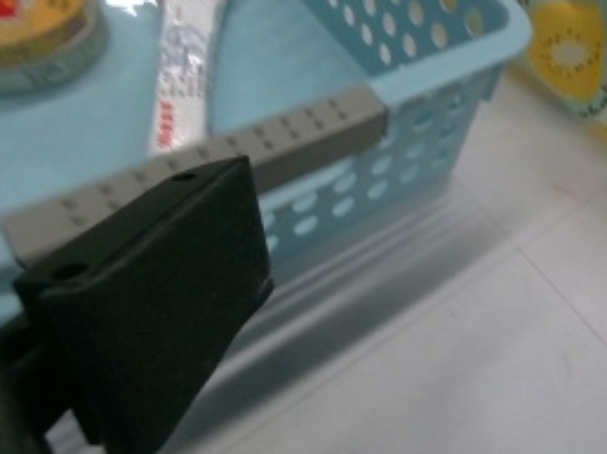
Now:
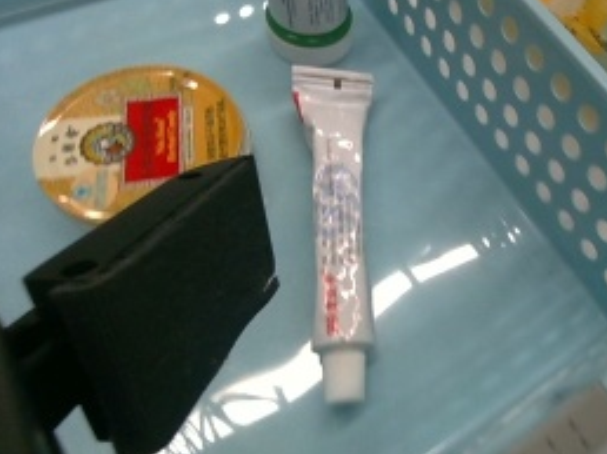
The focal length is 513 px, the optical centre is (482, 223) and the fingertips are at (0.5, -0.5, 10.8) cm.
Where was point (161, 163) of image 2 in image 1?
out of view
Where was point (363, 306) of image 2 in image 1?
[200, 131]
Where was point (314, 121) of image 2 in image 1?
out of view
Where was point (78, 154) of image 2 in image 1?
out of view
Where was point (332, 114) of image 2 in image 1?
out of view
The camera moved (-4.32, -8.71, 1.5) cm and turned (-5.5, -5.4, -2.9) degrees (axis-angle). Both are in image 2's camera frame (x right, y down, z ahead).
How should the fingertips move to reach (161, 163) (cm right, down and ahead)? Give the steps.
Match in image 1: out of view, so can't triangulate
Estimated depth ~ 18.3 cm
Right of the camera ~ -11.6 cm
Down from the camera ~ -2.2 cm
Offset = (right, down, depth) - fingertips = (-11.6, -2.2, 18.3) - (0.5, -0.5, 10.8) = (-12.1, -1.7, 7.5) cm
Is that point where the fingertips would close? no
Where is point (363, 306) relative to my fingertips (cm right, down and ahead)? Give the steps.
Match in image 1: (200, 131)
Lens distortion: small
Without the rotation = (200, 131) rotated by (5.5, 5.4, 2.9) degrees = (261, 72)
Parallax in y = 72 - 306 = -234 px
Pixels from centre = 72 - 223 = -151 px
Depth = (focal length * move down - pixels from centre * move ahead) / parallax = (513 * (-8.71) - (-151) * 1.5) / (-234) = (-4468.23 - (-226.5)) / (-234) = -4241.73 / (-234) = 18.1 cm
Right of the camera = (x - centre x) * depth / focal length = (363 - 482) * 18.1 / 513 = -4.2 cm
Down from the camera = (y - centre y) * depth / focal length = (306 - 223) * 18.1 / 513 = 2.9 cm
Offset = (right, down, depth) - fingertips = (-4.2, 2.9, 18.1) - (0.5, -0.5, 10.8) = (-4.7, 3.4, 7.3) cm
Is that point where the fingertips would close? no
